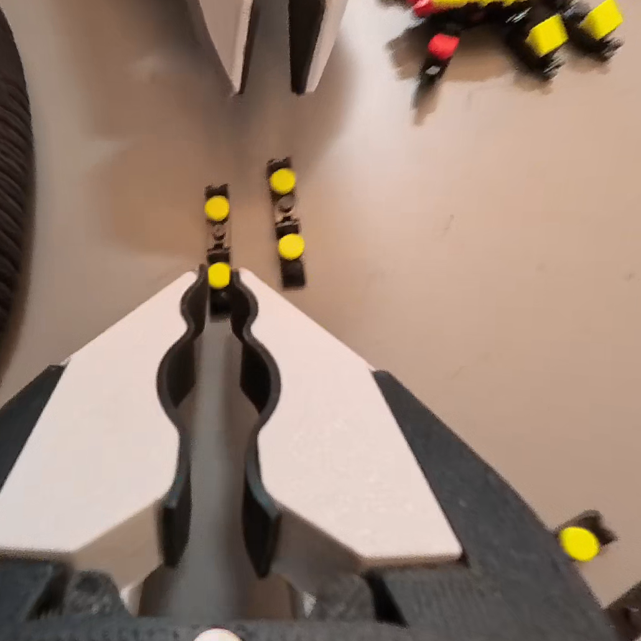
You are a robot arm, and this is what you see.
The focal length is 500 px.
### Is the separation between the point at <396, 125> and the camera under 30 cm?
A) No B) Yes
B

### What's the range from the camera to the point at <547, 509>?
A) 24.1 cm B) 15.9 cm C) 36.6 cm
B

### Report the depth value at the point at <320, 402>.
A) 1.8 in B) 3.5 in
B

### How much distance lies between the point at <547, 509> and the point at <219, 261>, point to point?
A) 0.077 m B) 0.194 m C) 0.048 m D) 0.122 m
D

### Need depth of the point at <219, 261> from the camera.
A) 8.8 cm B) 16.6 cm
B

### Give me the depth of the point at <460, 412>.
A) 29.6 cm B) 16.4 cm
B

